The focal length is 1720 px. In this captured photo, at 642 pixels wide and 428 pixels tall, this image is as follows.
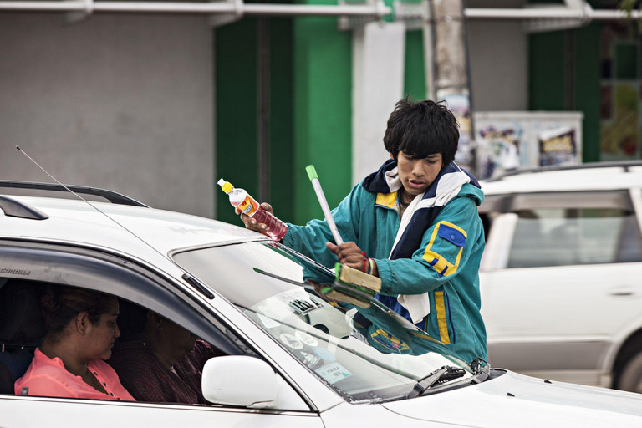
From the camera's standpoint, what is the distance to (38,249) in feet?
16.3

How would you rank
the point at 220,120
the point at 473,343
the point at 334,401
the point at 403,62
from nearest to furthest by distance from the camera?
the point at 334,401 → the point at 473,343 → the point at 403,62 → the point at 220,120

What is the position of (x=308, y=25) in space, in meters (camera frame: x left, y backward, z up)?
(0.17, -21.98, 2.41)

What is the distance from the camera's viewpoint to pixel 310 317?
5.45 metres

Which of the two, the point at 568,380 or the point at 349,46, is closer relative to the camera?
the point at 568,380

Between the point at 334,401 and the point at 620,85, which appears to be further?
the point at 620,85

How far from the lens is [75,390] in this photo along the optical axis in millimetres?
5082

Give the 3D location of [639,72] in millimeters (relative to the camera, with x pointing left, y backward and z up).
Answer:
(-5155, -27766, 2290)

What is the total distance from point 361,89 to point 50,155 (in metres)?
5.39

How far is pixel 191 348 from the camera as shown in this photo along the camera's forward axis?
18.0 feet

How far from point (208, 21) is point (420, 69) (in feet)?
12.6

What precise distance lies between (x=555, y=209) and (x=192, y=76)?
15448 mm

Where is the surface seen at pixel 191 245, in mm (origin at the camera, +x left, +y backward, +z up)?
(397, -5242, -96)

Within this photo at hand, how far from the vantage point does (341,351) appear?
17.2ft

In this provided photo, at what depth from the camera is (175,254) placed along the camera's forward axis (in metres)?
5.02

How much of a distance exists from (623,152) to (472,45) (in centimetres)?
341

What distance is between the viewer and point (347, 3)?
21.2 meters

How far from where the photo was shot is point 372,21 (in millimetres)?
21187

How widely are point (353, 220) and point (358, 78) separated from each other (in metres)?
15.0

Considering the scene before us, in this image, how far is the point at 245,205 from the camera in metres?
6.32

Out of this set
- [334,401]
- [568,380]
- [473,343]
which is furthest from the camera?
[568,380]

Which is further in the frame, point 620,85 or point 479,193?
point 620,85

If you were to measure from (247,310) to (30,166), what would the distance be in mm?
19815
